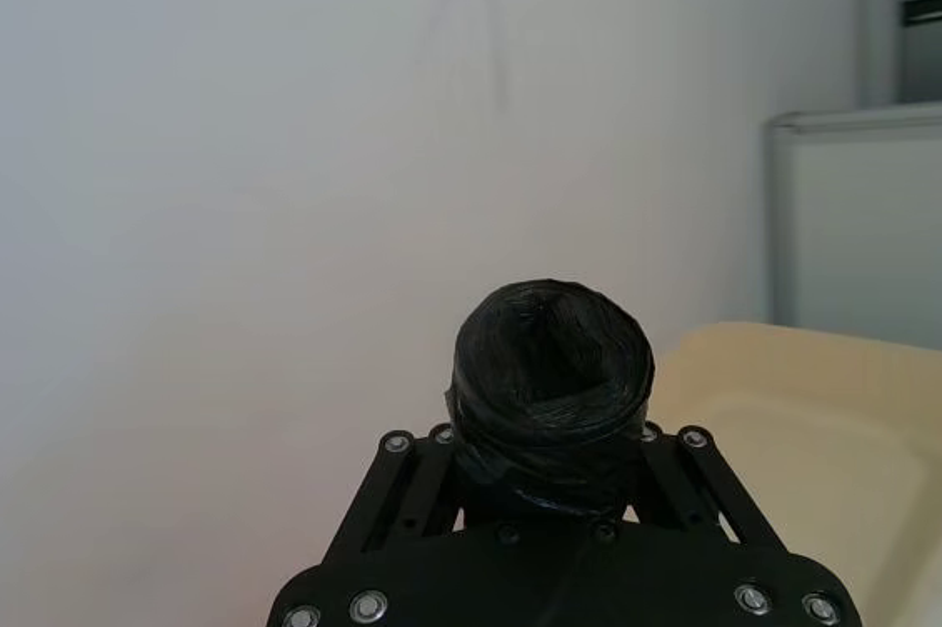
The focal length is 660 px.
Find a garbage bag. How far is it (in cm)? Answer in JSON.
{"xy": [551, 361], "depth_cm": 14.5}
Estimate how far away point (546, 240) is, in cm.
52.1
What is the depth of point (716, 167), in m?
0.698
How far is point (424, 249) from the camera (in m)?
0.436
